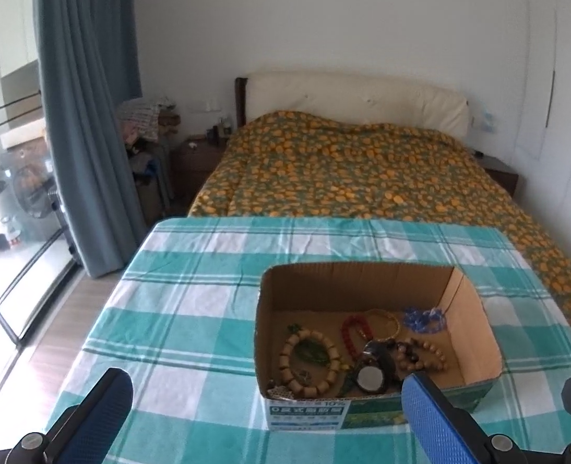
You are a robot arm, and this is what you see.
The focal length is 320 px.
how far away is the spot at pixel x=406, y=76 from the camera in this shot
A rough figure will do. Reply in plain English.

The distance from the camera to the spot at pixel x=406, y=76 is 2.11 metres.

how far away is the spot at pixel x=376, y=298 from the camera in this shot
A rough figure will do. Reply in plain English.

The distance from the camera to the spot at pixel x=376, y=298 is 0.46 metres.

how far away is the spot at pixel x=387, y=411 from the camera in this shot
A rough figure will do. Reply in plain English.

The distance from the camera to the spot at pixel x=387, y=411 is 0.29 metres.

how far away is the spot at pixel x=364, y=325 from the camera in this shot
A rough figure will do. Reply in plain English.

The distance from the camera to the spot at pixel x=364, y=325 is 0.44 metres.

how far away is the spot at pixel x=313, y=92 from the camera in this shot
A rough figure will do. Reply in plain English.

The distance from the camera to the spot at pixel x=313, y=92 is 2.08 metres.

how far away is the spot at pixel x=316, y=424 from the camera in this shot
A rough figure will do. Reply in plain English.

The distance from the camera to the spot at pixel x=316, y=424 is 0.31 metres.

